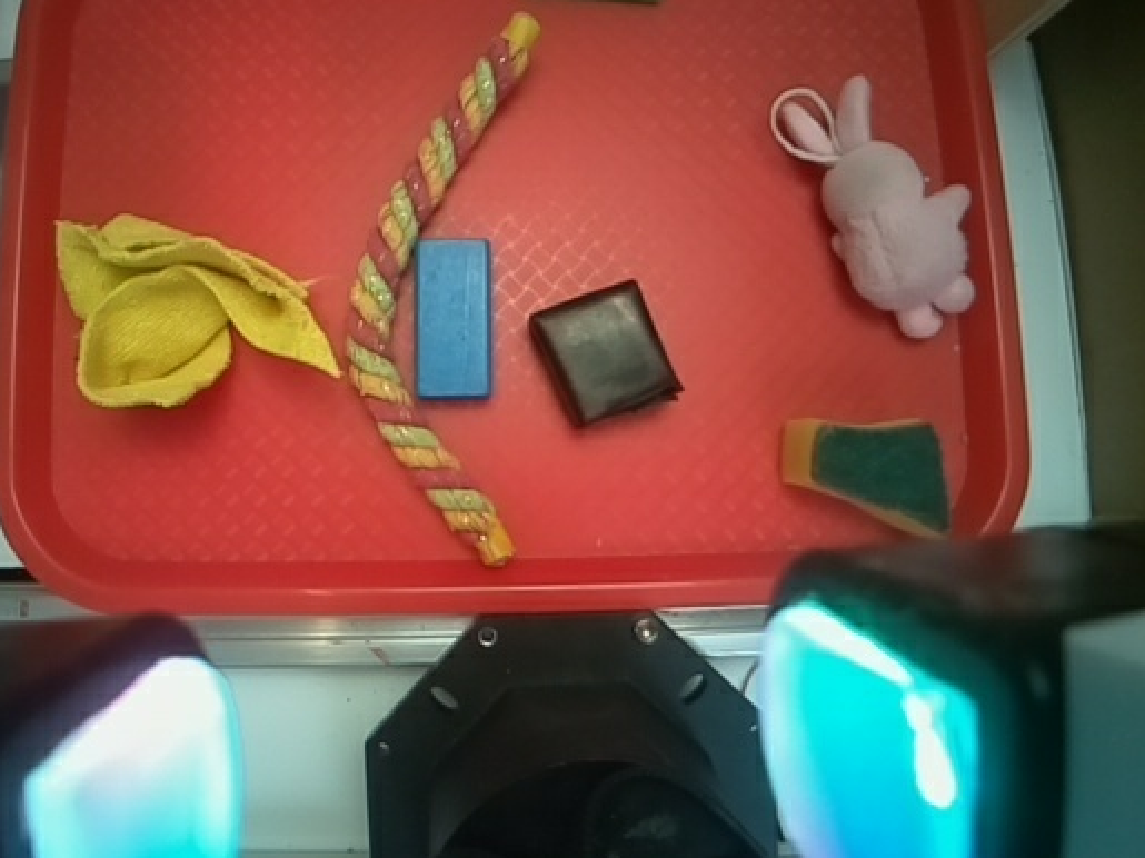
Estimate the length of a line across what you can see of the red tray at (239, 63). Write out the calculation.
Real size ≈ 41.0 cm
Edges: (3, 247), (1008, 247)
Size in the image = 1008 - 3 = 1005 px
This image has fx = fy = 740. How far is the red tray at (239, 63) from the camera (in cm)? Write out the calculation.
Distance from the camera = focal length · real size / size in the image = 740 · 41.0 / 1005 = 30.2 cm
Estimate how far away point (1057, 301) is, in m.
0.308
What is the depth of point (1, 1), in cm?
31.1
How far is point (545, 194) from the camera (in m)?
0.303
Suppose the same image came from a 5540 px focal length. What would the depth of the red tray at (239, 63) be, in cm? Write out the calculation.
Distance from the camera = focal length · real size / size in the image = 5540 · 41.0 / 1005 = 226.0 cm
